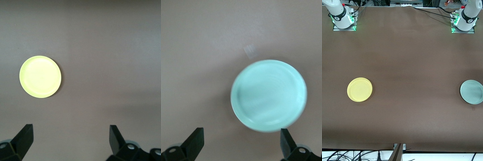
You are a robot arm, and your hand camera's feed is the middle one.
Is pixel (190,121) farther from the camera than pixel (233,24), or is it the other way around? pixel (190,121)
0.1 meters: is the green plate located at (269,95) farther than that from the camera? yes
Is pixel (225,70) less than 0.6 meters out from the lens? yes
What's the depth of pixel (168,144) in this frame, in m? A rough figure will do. 0.35
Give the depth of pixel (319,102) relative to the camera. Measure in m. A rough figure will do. 0.32
